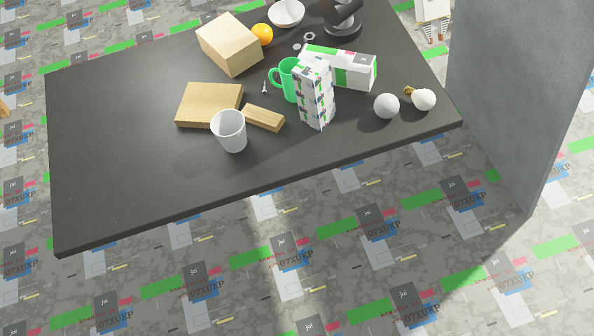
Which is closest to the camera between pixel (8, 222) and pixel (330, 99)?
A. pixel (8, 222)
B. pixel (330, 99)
B

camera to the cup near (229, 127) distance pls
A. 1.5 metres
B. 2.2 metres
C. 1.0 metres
A

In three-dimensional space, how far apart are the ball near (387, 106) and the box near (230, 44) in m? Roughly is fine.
0.5 metres.

